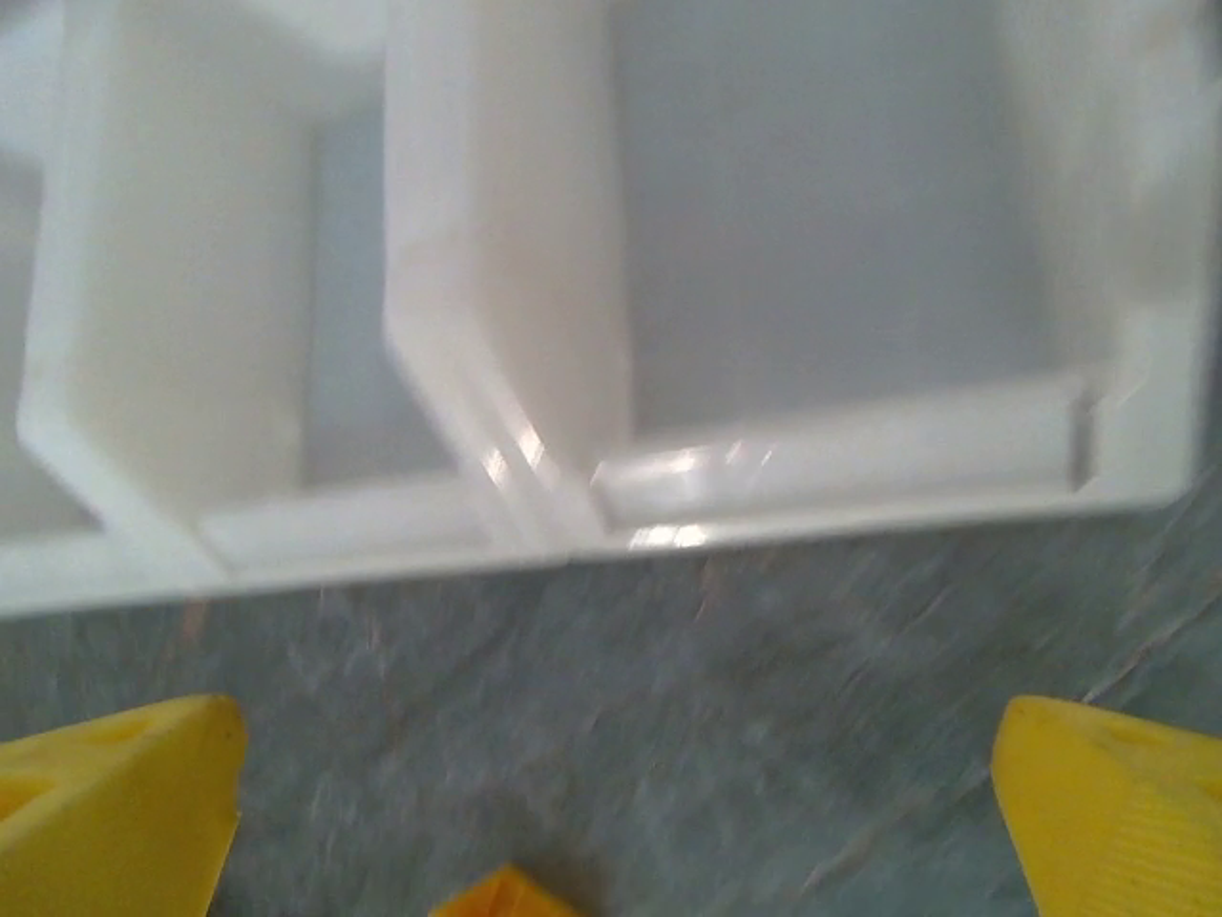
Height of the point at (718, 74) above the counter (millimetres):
0
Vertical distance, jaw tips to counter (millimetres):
92
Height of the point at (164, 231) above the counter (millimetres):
58
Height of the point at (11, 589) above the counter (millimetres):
36
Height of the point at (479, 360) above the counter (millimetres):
73
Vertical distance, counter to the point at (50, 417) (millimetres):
80
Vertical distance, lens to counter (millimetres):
182
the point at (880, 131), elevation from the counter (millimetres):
0
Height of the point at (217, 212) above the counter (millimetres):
42
